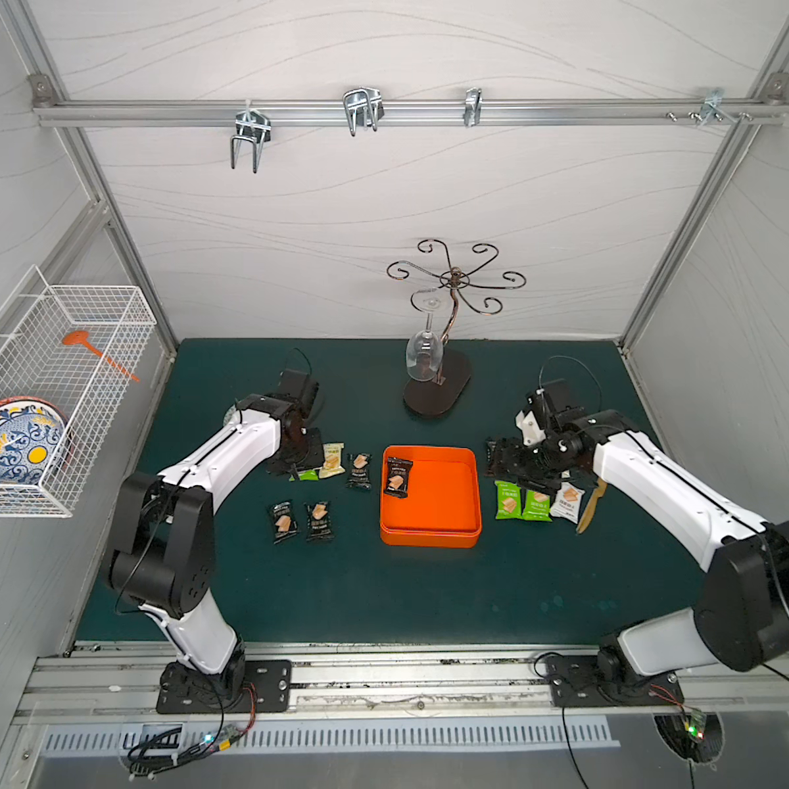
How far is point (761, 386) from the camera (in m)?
0.83
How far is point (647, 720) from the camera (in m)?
0.72
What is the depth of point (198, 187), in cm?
94.7
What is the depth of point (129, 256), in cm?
103.5
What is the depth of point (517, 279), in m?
0.88
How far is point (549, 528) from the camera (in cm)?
91.5
